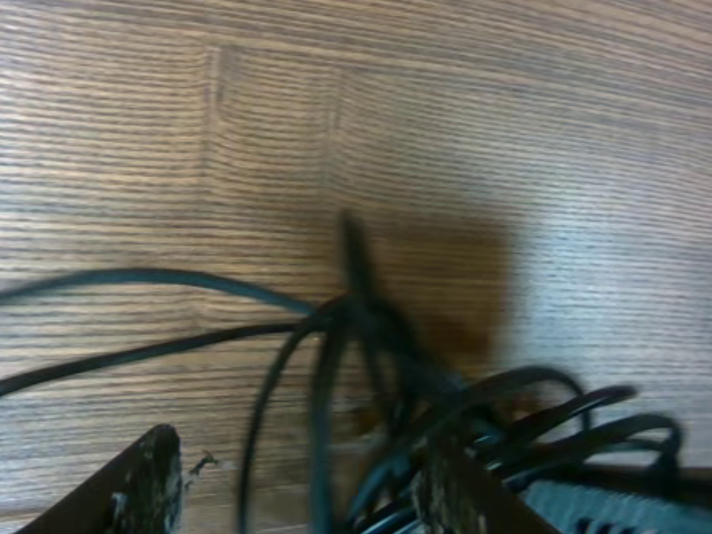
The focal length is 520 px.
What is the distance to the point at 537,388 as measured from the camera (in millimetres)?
204

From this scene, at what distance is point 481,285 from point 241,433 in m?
0.10

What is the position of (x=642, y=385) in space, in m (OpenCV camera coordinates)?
(0.119, 0.049, 0.228)

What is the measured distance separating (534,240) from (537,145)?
0.110 feet

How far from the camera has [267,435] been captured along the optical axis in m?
0.16

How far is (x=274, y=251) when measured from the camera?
156 mm

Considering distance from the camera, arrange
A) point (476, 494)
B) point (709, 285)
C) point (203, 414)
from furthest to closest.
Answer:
1. point (709, 285)
2. point (203, 414)
3. point (476, 494)

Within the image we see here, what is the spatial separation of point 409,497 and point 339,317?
57mm

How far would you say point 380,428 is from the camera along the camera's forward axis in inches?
7.01

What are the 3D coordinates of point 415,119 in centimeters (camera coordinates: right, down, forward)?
(1.9, -4.7, 16.9)

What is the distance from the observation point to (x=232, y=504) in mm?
161

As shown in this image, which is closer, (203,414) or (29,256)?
(29,256)

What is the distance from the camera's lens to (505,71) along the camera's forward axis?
0.18 meters

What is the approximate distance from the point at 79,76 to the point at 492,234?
138 mm

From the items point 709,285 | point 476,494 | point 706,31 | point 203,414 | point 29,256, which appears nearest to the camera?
point 476,494

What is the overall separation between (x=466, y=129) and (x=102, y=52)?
11.3 cm

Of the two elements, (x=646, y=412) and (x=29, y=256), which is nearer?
(x=29, y=256)

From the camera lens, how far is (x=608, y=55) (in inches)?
7.75

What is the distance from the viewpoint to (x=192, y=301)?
148mm

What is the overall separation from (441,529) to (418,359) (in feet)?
0.32

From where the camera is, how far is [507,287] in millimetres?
193

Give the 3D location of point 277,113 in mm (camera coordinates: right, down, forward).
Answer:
(-23, -45, 151)
